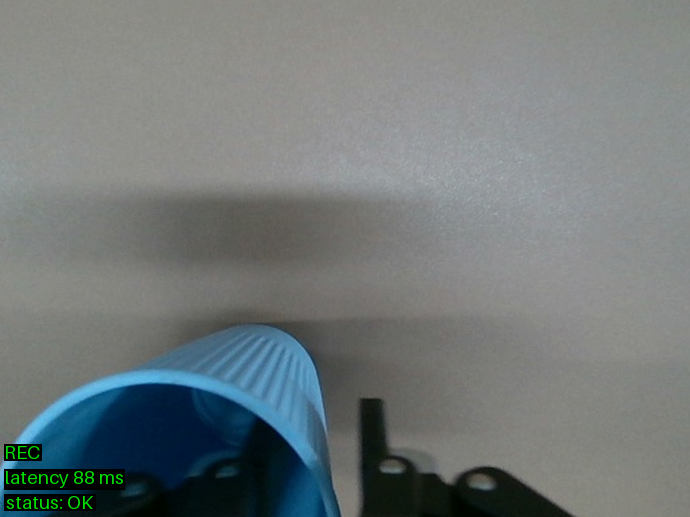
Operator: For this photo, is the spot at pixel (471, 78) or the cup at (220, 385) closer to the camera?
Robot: the cup at (220, 385)
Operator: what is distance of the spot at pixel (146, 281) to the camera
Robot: 22.7 centimetres
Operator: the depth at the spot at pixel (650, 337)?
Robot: 22.3 centimetres
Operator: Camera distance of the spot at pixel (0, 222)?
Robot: 22.6 centimetres
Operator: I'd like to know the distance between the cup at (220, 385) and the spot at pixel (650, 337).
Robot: 18.9 centimetres
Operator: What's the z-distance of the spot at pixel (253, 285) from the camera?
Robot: 22.6 centimetres
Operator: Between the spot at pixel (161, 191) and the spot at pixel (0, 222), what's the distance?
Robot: 7.2 centimetres
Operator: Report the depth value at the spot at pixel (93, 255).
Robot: 22.6 centimetres
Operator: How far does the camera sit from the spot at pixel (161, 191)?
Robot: 22.2 centimetres
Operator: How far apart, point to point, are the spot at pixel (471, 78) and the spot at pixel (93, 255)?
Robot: 17.9 centimetres
